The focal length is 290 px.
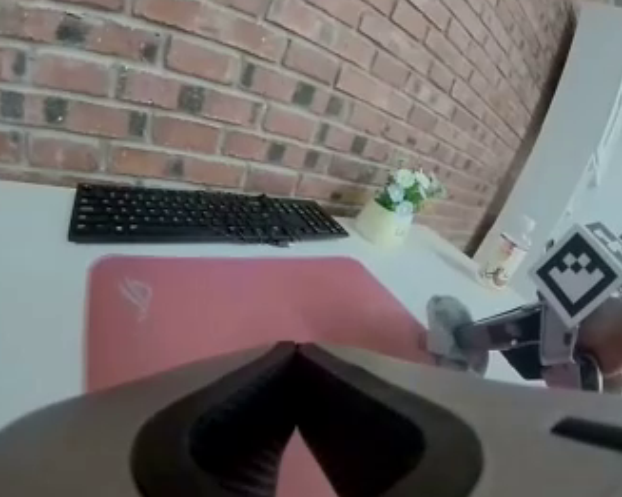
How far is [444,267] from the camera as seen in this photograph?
635mm

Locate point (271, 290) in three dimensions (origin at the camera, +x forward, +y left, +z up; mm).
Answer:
(348, 48, -52)

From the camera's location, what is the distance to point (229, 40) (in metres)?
0.350

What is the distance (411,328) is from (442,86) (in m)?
0.618

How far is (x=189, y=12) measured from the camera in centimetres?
29.7

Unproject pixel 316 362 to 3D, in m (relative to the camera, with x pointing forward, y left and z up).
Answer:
(0.096, -0.002, -0.039)

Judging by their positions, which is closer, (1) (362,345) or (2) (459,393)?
(2) (459,393)

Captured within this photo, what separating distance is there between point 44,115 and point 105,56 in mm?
121

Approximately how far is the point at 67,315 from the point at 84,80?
1.021 ft

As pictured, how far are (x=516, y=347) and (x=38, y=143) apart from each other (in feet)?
2.110

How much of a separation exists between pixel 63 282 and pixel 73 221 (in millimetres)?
90

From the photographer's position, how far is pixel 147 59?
30.9cm

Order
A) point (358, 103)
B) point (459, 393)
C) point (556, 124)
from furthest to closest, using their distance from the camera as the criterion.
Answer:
point (556, 124) > point (358, 103) > point (459, 393)

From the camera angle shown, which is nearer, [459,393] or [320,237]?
[459,393]

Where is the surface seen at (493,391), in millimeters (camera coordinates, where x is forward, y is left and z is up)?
(72, -52, -42)

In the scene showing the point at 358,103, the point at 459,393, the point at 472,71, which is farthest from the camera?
the point at 472,71

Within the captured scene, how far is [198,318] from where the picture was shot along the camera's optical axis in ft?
0.877

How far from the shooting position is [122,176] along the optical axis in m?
0.388

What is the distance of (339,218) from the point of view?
67.2 centimetres

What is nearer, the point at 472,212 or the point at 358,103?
the point at 358,103

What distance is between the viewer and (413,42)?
0.515 metres

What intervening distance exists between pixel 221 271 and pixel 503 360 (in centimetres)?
43.3

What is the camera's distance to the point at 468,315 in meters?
0.331
